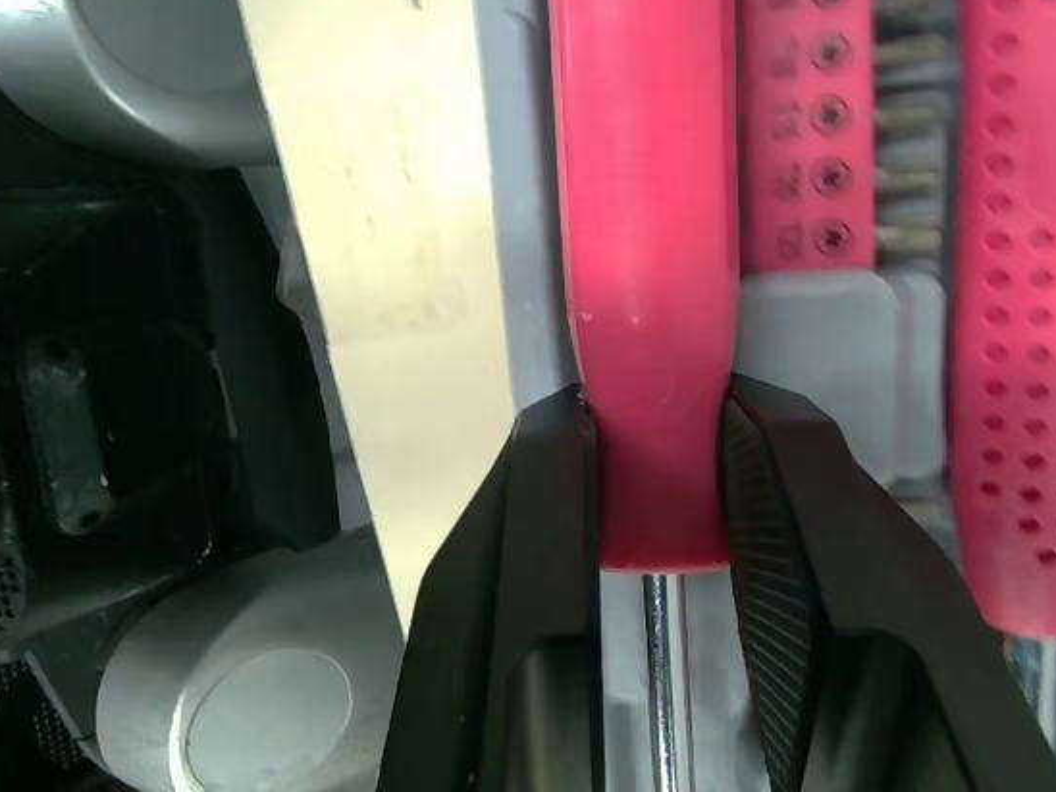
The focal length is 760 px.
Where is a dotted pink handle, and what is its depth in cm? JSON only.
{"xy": [1045, 255], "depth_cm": 9.4}
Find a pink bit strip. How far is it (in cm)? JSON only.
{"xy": [804, 78], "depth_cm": 9.7}
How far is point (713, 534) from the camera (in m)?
0.090
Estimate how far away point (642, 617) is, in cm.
10.2
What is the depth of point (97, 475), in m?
0.207
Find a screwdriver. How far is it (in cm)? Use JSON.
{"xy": [644, 195], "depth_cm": 8.0}
